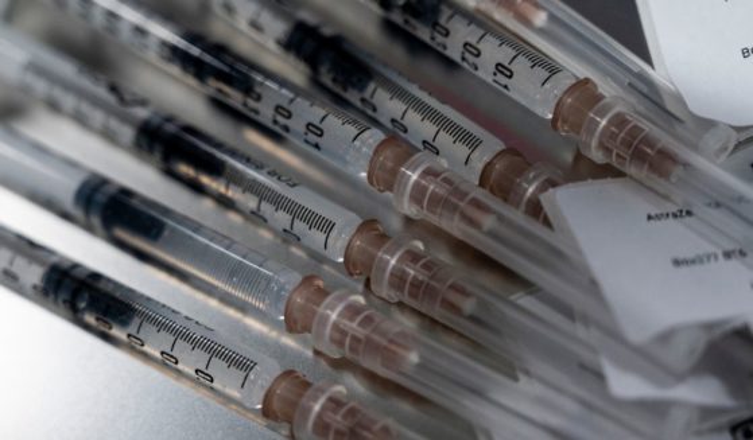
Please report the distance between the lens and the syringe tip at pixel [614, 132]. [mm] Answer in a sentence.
Along the camera's viewing axis, the syringe tip at pixel [614, 132] is 220 millimetres out.
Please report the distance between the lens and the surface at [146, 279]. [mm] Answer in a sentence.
Along the camera's viewing axis, the surface at [146, 279] is 232 millimetres out.
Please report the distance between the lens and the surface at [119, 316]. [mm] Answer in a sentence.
Along the camera's viewing axis, the surface at [119, 316] is 223 millimetres out.
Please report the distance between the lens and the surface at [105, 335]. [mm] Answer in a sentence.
Along the camera's viewing axis, the surface at [105, 335] is 227 millimetres out.
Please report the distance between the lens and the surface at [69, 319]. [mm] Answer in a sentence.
Along the camera's viewing axis, the surface at [69, 319] is 229 millimetres out.
